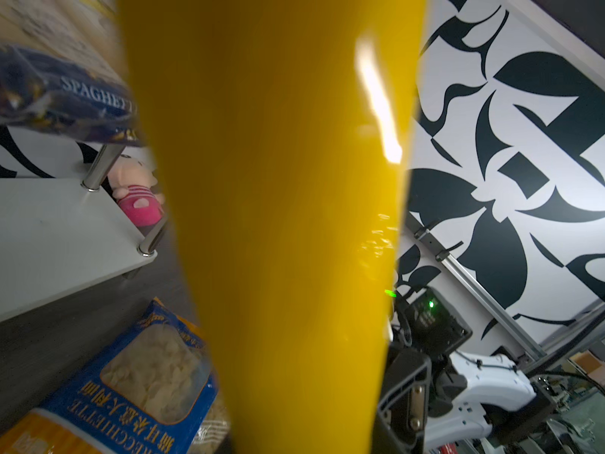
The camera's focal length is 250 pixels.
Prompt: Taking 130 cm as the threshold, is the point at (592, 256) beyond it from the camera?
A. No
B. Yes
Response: A.

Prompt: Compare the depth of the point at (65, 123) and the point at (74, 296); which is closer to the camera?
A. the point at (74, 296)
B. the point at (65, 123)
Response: B.

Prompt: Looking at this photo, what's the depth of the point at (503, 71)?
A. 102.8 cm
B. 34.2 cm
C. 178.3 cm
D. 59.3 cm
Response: D.

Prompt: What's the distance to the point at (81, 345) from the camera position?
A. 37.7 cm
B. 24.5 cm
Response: A.

